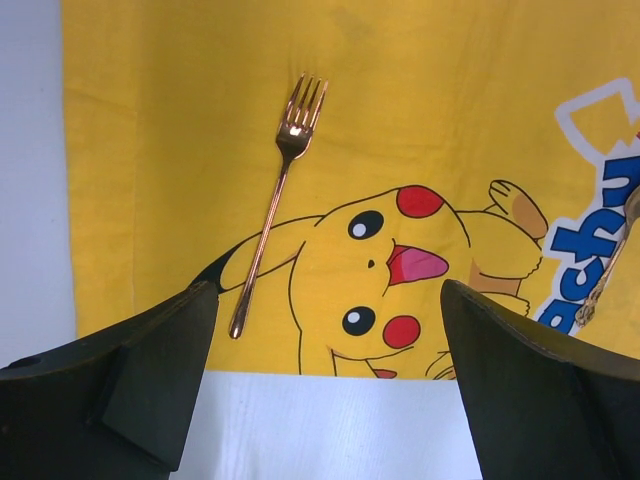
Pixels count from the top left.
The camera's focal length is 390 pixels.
Which is the more faraway one, point [429, 249] or point [39, 183]?
a: point [429, 249] b: point [39, 183]
a: point [429, 249]
Find the real distance, not the image one, between point [287, 288] and point [429, 249].
a: 1 in b: 2 in c: 5 in
c: 5 in
Depth of point [287, 288] from the viewer?
a: 35 in b: 12 in c: 21 in
b: 12 in
how far point [39, 183] from point [76, 210]
A rough figure will do.
1 in
